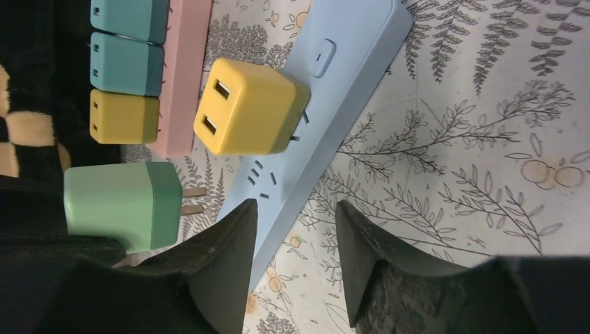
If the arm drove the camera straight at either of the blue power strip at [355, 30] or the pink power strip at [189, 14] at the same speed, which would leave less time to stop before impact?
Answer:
the blue power strip
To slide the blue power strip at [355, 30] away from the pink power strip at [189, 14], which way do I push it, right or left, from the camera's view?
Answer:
right
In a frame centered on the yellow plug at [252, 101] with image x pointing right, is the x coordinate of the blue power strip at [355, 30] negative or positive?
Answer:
positive
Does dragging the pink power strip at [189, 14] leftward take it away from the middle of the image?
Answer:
yes
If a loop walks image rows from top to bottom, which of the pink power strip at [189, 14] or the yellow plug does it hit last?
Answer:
the yellow plug
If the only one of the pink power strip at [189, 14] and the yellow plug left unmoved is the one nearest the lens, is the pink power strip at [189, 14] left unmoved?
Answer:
no
